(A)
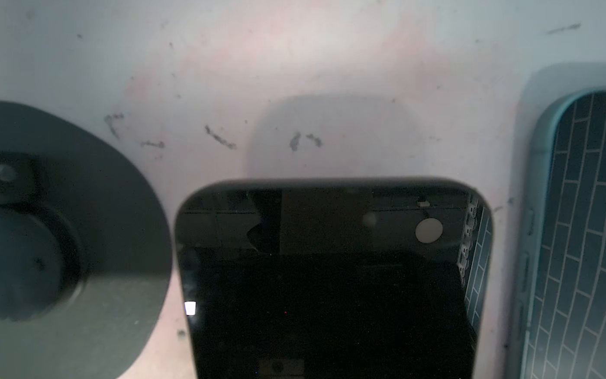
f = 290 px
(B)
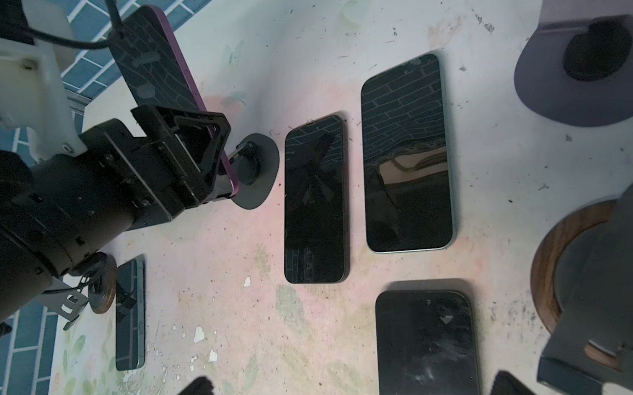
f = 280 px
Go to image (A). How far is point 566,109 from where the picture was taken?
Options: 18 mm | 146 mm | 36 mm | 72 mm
72 mm
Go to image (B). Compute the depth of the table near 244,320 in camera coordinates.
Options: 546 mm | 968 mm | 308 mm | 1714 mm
308 mm
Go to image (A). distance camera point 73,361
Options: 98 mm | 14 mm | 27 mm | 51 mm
98 mm
